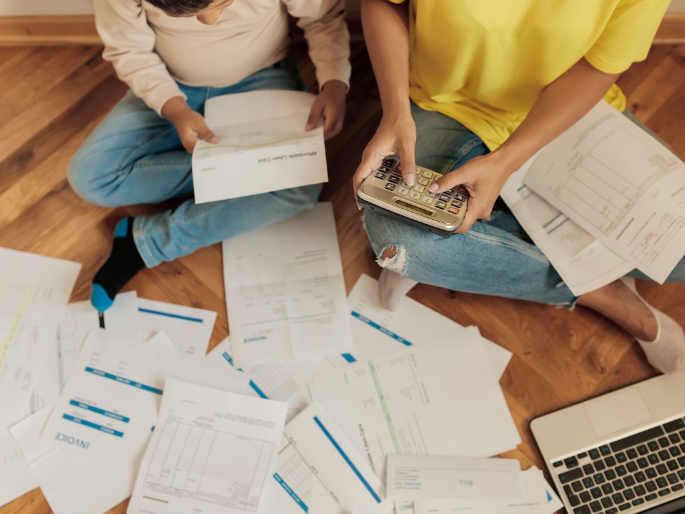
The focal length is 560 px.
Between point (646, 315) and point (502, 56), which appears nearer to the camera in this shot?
point (502, 56)

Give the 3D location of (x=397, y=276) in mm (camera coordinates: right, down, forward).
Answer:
(92, 33, 937)

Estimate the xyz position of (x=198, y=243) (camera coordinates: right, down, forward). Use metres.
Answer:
(-0.26, -0.02, 1.03)

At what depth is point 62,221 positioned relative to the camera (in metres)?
1.11

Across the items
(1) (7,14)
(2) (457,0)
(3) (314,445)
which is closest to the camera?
(2) (457,0)

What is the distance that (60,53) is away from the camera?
4.24 feet

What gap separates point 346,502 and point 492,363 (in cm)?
34

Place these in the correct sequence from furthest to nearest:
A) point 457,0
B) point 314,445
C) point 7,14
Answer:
point 7,14 > point 314,445 > point 457,0

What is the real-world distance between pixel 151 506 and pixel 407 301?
0.54 m

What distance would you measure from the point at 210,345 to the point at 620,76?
3.39 ft

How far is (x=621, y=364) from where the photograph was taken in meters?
0.99

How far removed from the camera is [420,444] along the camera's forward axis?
922mm

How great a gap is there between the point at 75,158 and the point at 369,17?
22.7 inches

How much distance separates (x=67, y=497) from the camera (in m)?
0.90

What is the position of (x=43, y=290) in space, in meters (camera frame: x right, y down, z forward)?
(-0.56, 0.06, 1.05)

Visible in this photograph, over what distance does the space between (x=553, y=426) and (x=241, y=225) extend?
2.08ft

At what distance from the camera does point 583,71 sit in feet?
2.60

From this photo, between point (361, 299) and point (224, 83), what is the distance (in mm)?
468

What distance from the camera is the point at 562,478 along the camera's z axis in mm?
883

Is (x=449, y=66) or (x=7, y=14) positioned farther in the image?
(x=7, y=14)

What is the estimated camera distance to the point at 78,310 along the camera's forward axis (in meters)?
1.03

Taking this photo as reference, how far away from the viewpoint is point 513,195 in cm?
92
